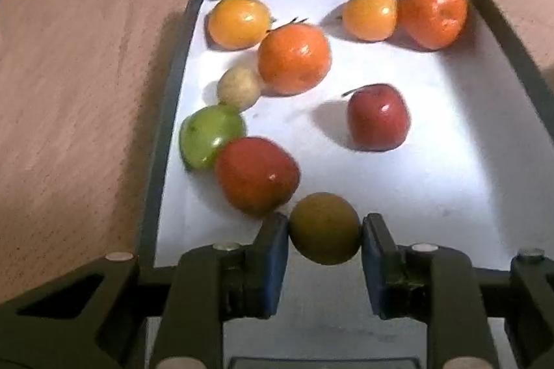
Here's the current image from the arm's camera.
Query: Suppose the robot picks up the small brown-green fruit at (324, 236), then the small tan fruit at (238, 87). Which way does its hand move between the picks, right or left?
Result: left
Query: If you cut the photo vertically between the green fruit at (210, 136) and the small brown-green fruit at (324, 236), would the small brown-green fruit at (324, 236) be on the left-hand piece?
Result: no
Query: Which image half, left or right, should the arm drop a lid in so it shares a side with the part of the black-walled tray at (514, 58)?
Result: right
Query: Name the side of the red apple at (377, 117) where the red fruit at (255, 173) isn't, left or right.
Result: right
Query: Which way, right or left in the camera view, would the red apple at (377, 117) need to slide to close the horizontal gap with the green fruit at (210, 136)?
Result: left
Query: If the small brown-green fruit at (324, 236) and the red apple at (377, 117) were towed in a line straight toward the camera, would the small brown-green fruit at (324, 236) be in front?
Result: yes
